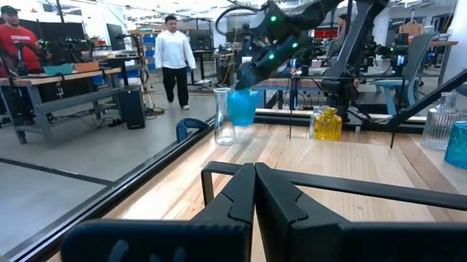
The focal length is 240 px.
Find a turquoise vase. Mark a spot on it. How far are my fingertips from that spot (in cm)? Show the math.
Where the fingertips would meet: at (257, 174), depth ~ 11.0 cm
Turquoise vase: at (242, 98), depth ~ 60.5 cm
Ahead = object depth - fingertip depth = 60.5 - 11.0 = 49.5 cm
Right of the fingertips ~ 0.9 cm
Down from the fingertips ~ -10.8 cm
Straight-line distance = sqrt(ahead**2 + right**2 + down**2) = sqrt(49.5**2 + 0.9**2 + (-10.8)**2) = 50.7 cm
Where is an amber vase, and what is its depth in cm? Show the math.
Pixel: (328, 124)
Opposite edges: (314, 124), (341, 124)
Size in pixels = 341 - 314 = 27 px
Physical size ~ 6.1 cm
Distance = focal length * physical size / size in pixels = 240 * 6.1 / 27 = 54.2 cm
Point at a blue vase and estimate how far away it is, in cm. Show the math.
Pixel: (456, 151)
Opposite edges: (455, 123), (455, 166)
Size in pixels = 166 - 123 = 43 px
Physical size ~ 8.7 cm
Distance = focal length * physical size / size in pixels = 240 * 8.7 / 43 = 48.6 cm
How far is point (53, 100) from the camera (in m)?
3.108
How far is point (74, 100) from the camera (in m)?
3.237
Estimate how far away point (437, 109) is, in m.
0.544
